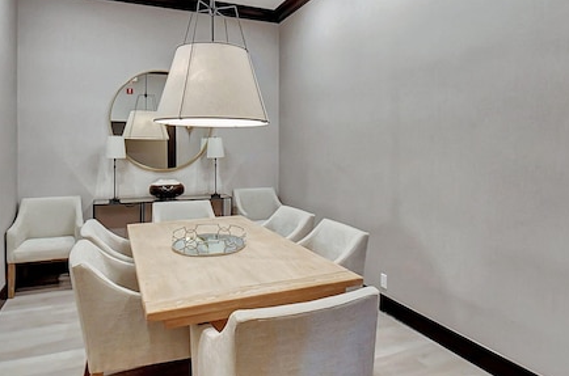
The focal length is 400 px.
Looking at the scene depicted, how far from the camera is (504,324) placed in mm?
2377

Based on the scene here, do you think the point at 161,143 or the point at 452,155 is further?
the point at 161,143

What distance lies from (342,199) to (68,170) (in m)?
2.84

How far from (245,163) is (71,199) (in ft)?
6.45

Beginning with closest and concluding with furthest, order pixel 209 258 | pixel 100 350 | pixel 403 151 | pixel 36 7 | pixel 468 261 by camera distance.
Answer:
pixel 100 350 < pixel 209 258 < pixel 468 261 < pixel 403 151 < pixel 36 7

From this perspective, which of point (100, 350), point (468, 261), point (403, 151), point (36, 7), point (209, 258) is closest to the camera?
point (100, 350)

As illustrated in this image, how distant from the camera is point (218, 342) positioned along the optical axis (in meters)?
1.33

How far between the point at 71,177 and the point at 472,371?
3924mm

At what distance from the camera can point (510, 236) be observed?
229 centimetres

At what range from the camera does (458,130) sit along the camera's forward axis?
2570 millimetres

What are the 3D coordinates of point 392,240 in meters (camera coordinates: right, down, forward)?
(0.83, 0.40, 3.20)

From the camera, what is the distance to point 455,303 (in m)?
2.68

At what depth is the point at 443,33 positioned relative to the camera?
2.63 metres

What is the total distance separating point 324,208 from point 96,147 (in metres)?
2.51

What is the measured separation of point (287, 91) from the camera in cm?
480

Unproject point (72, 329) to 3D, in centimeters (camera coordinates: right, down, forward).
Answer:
(-154, 102, 297)

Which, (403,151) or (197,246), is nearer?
(197,246)

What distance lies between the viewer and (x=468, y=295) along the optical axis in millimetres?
2583

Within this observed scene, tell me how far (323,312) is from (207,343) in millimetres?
443

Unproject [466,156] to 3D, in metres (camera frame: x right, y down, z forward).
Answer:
(1.12, -0.20, 2.52)

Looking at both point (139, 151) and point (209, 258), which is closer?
point (209, 258)

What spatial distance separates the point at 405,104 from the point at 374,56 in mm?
561

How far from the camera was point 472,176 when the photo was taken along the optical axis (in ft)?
8.18
